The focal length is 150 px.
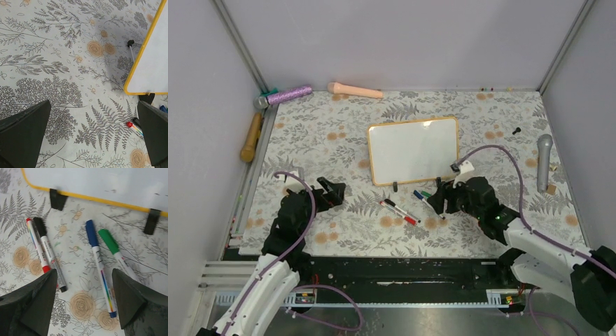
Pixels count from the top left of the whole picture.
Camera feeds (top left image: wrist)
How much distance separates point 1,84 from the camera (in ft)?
0.71

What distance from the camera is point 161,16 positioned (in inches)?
8.88

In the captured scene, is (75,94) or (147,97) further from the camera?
(147,97)

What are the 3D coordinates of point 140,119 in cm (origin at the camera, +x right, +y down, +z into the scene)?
(5.2, 3.3, 13.5)

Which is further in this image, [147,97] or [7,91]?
[147,97]

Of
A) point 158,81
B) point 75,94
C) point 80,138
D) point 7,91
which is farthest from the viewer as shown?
point 158,81

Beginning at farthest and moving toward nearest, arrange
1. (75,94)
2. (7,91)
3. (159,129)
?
(75,94) → (7,91) → (159,129)

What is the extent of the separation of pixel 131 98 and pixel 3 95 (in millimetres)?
240

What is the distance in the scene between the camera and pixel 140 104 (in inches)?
5.43

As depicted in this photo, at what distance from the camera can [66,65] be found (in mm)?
274

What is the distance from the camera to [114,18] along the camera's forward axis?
0.39 metres

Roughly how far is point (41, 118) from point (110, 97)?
19.2 cm

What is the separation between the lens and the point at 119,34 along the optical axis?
0.38 metres

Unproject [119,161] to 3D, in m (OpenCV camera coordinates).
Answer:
(0.063, 0.139, 0.261)

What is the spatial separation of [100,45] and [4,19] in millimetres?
183

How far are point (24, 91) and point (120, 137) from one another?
188 mm

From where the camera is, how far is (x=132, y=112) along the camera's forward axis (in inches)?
12.31

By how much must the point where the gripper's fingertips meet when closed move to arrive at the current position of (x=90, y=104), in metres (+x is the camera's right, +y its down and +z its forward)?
(0.004, 0.017, 0.123)

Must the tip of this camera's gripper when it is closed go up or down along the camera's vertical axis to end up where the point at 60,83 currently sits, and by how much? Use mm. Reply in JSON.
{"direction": "up", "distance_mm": 21}

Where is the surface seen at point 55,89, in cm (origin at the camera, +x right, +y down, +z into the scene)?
(-4.6, 0.9, 25.0)

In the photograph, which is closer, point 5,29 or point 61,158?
point 61,158

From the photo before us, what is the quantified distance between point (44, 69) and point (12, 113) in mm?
85

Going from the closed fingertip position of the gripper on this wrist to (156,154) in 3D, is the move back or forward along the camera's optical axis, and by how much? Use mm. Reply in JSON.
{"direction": "back", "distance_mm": 50}

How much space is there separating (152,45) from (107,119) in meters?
0.15

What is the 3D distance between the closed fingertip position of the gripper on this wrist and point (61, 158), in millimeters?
121

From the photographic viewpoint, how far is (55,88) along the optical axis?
25.1 centimetres

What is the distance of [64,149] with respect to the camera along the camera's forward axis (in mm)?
227
